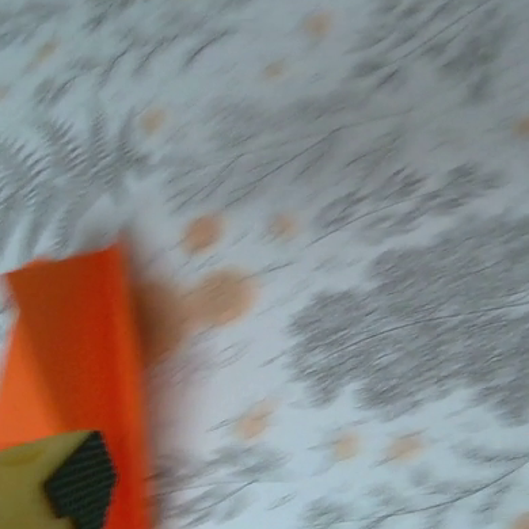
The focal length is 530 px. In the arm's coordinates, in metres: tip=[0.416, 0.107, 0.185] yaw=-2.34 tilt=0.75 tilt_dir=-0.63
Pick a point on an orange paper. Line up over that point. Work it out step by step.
Orange paper: pixel (71, 379)
Going straight down, the gripper lands at: (380, 429)
Offset right in the picture ≈ -0.151 m
Offset up in the picture ≈ 0.025 m
Picture right, in the arm's axes = (cos(yaw), sin(yaw)) = (cos(-2.34), sin(-2.34)) = (-0.696, -0.718)
Picture up, in the arm's axes = (-sin(yaw), cos(yaw)) = (0.718, -0.696)
Move = offset right · picture right + offset up · picture up = -0.151 · (-0.696, -0.718) + 0.025 · (0.718, -0.696) = (0.123, 0.091) m
Goal = tip + move = (0.416, 0.107) + (0.123, 0.091) = (0.539, 0.198) m
Distance to move = √(0.123² + 0.091²) = 0.153 m
Lined up before the move (within 0.02 m)? 0.153 ≥ 0.02, so no
